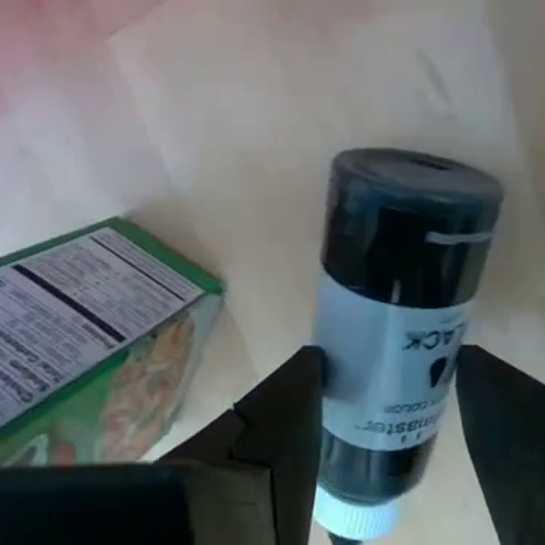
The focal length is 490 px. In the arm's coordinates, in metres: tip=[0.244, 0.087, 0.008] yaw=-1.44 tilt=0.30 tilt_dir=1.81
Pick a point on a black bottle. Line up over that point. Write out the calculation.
Black bottle: at (412, 203)
Spot straight below the gripper: (390, 363)
Error right in the image ≈ 0.005 m
Error up in the image ≈ 0.039 m
Image right, in the arm's axes = (cos(yaw), sin(yaw)) = (cos(-1.44), sin(-1.44)) = (0.130, -0.991)
Image up, in the arm's axes = (-sin(yaw), cos(yaw)) = (0.991, 0.130)
Move = error right · image right + error up · image up = 0.005 · (0.130, -0.991) + 0.039 · (0.991, 0.130) = (0.039, 0.000) m
New position = tip + move = (0.244, 0.087) + (0.039, 0.000) = (0.283, 0.087) m
Length of the move = √(0.039² + 0.000²) = 0.039 m
Already lined up (within 0.02 m)? 0.039 ≥ 0.02, so no
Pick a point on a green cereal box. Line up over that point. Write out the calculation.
Green cereal box: at (26, 358)
Spot straight below the gripper: (390, 363)
Error right in the image ≈ -0.069 m
Error up in the image ≈ 0.007 m
Image right, in the arm's axes = (cos(yaw), sin(yaw)) = (cos(-1.44), sin(-1.44)) = (0.130, -0.991)
Image up, in the arm's axes = (-sin(yaw), cos(yaw)) = (0.991, 0.130)
Move = error right · image right + error up · image up = -0.069 · (0.130, -0.991) + 0.007 · (0.991, 0.130) = (-0.002, 0.069) m
New position = tip + move = (0.244, 0.087) + (-0.002, 0.069) = (0.242, 0.156) m
Length of the move = √((-0.002)² + 0.069²) = 0.069 m
Already lined up (within 0.02 m)? 0.069 ≥ 0.02, so no
